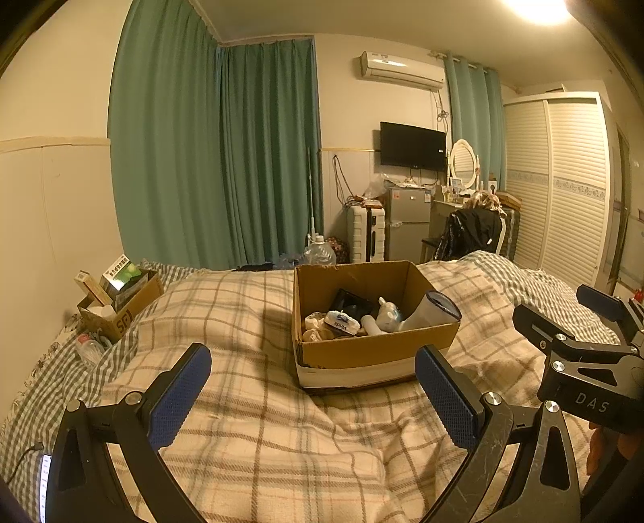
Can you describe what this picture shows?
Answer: A bedroom with green curtains and a plaid-covered bed, where an open cardboard box of assorted items sits in front of black gripper jaws.
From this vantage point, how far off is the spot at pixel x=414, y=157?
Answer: 207.8 cm
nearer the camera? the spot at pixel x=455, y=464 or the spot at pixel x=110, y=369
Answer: the spot at pixel x=455, y=464
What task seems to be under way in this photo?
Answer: Grippers appear to be picking up or sorting small items in a cardboard box on a bed.
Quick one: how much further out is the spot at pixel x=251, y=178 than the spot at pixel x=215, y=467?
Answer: 203.0 cm
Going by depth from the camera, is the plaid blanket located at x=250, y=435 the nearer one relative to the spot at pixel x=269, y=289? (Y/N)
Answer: Y
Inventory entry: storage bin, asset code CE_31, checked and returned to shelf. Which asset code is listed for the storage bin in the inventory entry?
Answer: The storage bin's asset code is CE_31.
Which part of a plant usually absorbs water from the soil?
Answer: The roots
